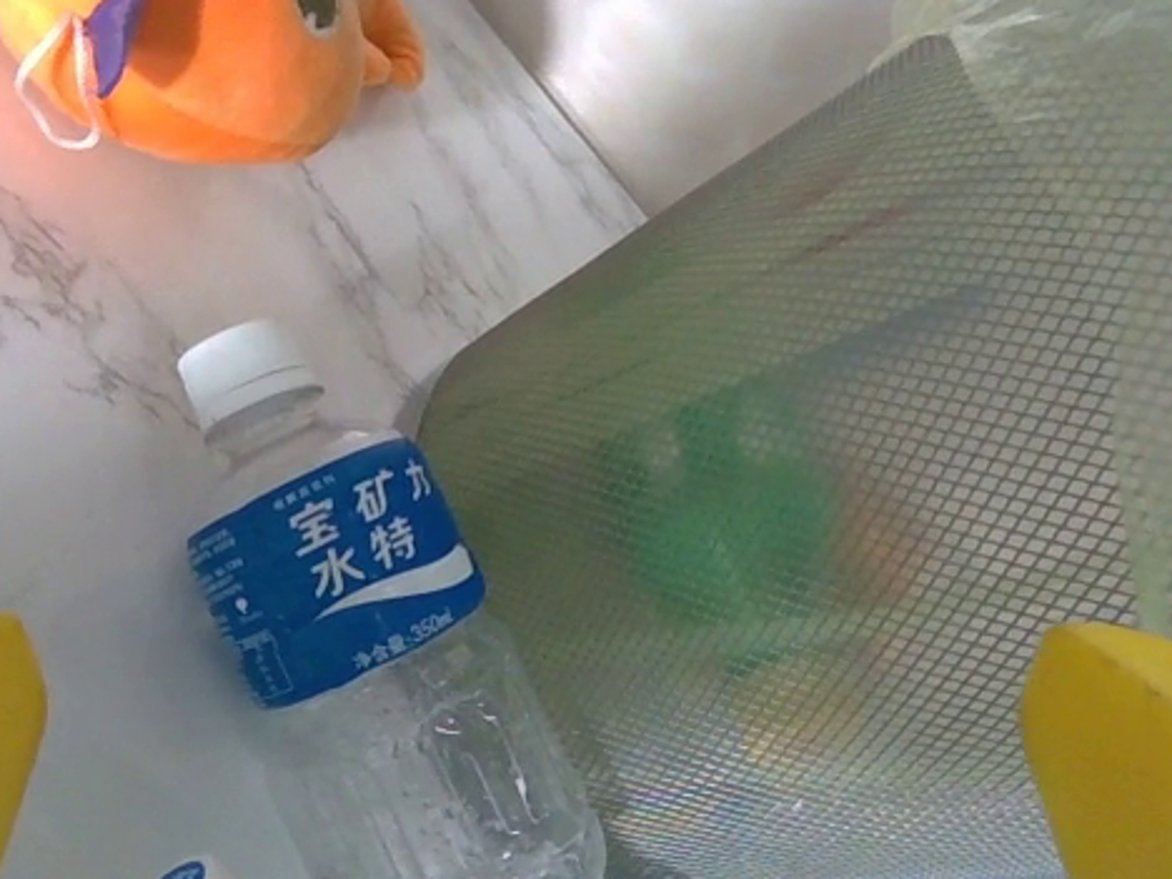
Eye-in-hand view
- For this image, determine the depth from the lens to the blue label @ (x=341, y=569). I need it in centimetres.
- 22.0 cm.
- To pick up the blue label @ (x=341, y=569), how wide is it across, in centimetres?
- 5.9 cm.
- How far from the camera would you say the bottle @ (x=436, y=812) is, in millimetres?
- 219 mm.
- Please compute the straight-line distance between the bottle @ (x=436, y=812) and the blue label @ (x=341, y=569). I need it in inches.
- 2.3 in.
